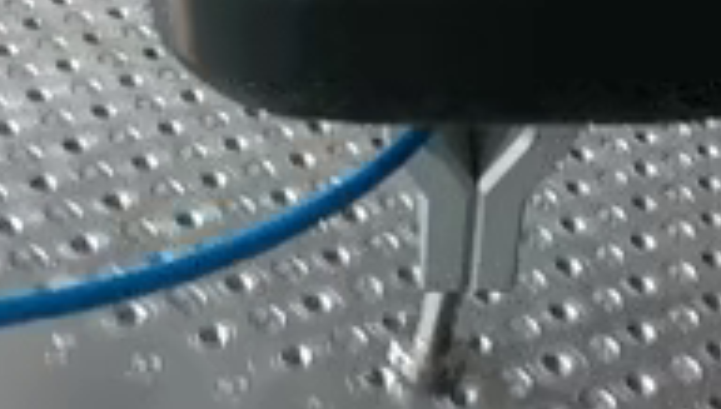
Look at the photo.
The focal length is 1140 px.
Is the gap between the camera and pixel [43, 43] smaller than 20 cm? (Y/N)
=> N
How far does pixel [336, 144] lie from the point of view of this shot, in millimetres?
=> Around 339 mm
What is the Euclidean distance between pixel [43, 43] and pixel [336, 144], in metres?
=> Around 0.102 m
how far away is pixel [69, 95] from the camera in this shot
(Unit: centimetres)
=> Around 33.9 cm
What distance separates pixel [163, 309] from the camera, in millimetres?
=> Around 268 mm
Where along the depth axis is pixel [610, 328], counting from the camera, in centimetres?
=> Around 28.6 cm
